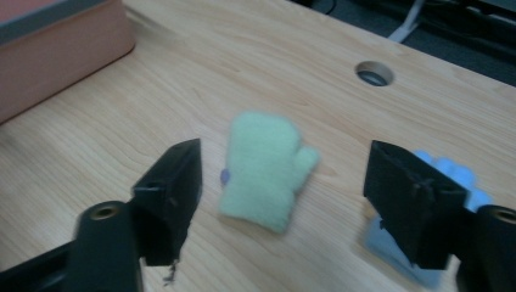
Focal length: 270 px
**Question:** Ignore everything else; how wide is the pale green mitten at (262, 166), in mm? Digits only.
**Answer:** 74

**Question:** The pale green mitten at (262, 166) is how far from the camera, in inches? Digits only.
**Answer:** 9.2

